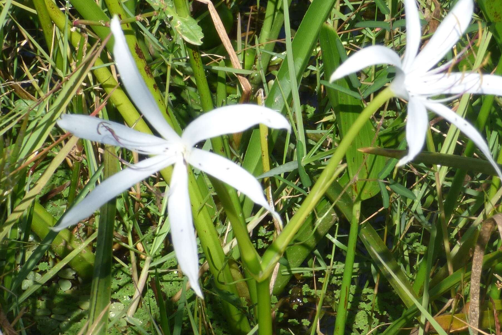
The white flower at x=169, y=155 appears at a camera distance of 0.34 m.
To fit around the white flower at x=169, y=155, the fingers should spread 0.11 m.
